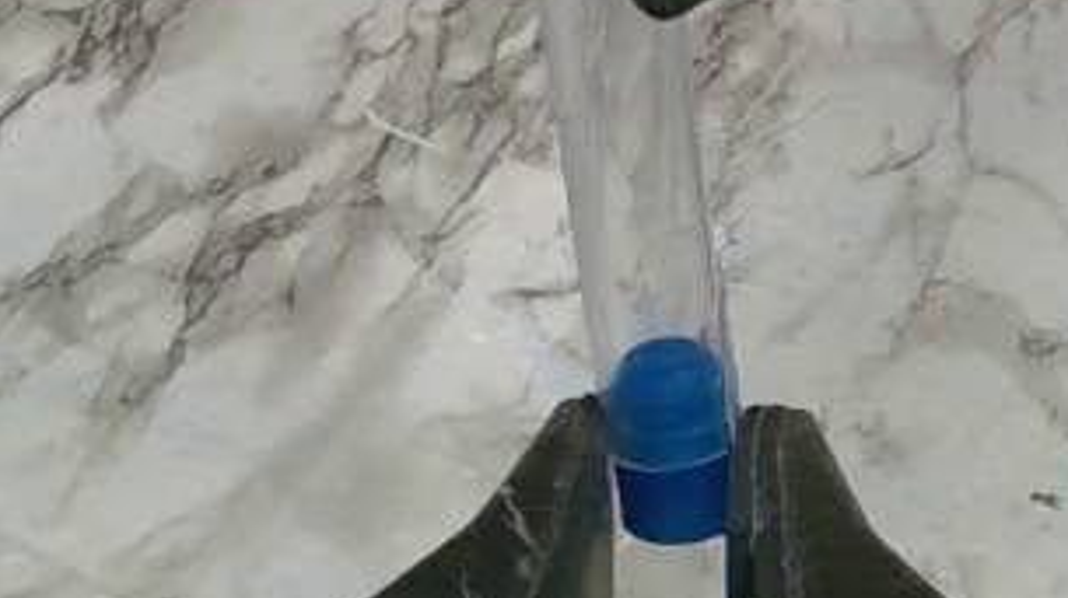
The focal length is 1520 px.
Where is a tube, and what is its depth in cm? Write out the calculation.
Location: (611, 47)
Edge pixels: (551, 73), (689, 53)
Apparent span = sqrt((689 - 551)^2 + (73 - 53)^2) = 139 px
Real span: about 1.3 cm
Distance = focal length * real span / apparent span = 1520 * 1.3 / 139 = 14.2 cm
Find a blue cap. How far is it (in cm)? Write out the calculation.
Location: (670, 386)
Edge pixels: (662, 337), (677, 543)
Apparent span = sqrt((677 - 662)^2 + (543 - 337)^2) = 207 px
Real span: about 1.9 cm
Distance = focal length * real span / apparent span = 1520 * 1.9 / 207 = 14.0 cm
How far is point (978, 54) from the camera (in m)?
0.488
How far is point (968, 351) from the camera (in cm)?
45.4
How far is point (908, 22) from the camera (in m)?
0.485
